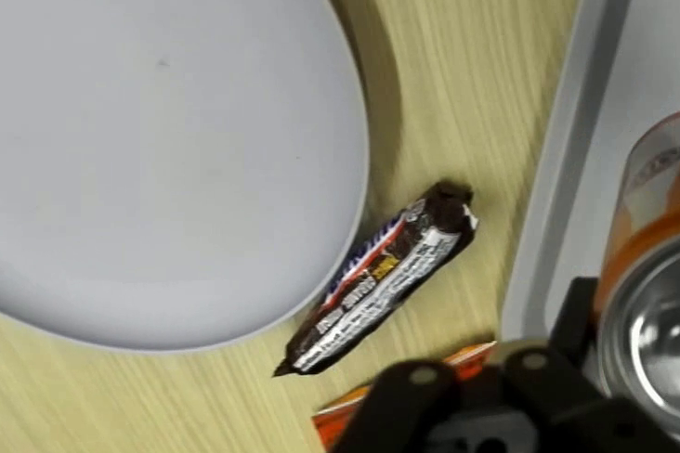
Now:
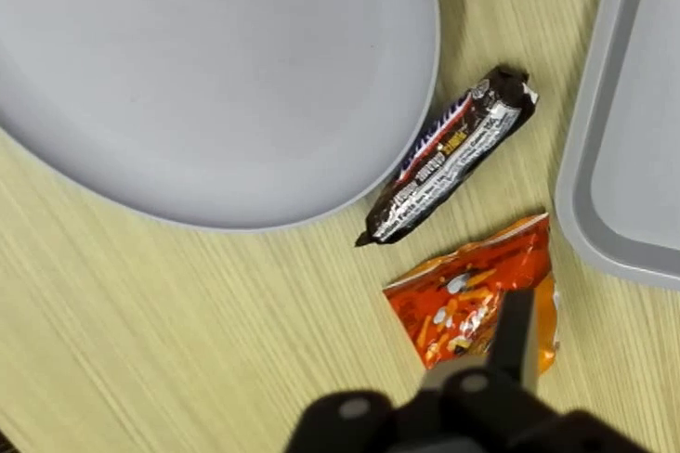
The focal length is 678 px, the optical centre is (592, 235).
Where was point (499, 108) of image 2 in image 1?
[433, 234]
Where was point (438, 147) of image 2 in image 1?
[365, 272]
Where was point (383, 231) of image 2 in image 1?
[304, 361]
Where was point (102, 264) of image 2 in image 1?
[5, 376]
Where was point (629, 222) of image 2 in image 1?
hidden
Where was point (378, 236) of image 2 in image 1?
[299, 366]
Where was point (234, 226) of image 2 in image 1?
[144, 345]
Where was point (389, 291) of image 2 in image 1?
[320, 419]
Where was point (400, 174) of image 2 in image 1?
[326, 299]
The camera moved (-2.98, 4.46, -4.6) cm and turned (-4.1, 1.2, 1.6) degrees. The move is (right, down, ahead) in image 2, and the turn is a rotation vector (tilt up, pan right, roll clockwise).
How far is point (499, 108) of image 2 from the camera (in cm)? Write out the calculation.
In image 1: (433, 234)
Lens distortion: small
Without the rotation = (433, 234) rotated by (4.1, -1.2, -1.6) degrees = (417, 190)
Disparity in x = 417 - 499 = -82 px
Pixels from centre = 417 - 592 = -175 px
Depth = (focal length × move right - pixels from centre × move ahead) / disparity = (678 × (-2.98) - (-175) × (-4.6)) / (-82) = (-2020.44 - 805) / (-82) = -2825.44 / (-82) = 34.5 cm
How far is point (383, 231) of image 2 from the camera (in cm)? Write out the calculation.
In image 1: (304, 361)
Lens distortion: small
Without the rotation = (304, 361) rotated by (4.1, -1.2, -1.6) degrees = (293, 320)
Disparity in x = 293 - 383 = -90 px
Pixels from centre = 293 - 592 = -299 px
Depth = (focal length × move right - pixels from centre × move ahead) / disparity = (678 × (-2.98) - (-299) × (-4.6)) / (-90) = (-2020.44 - 1375.4) / (-90) = -3395.84 / (-90) = 37.7 cm
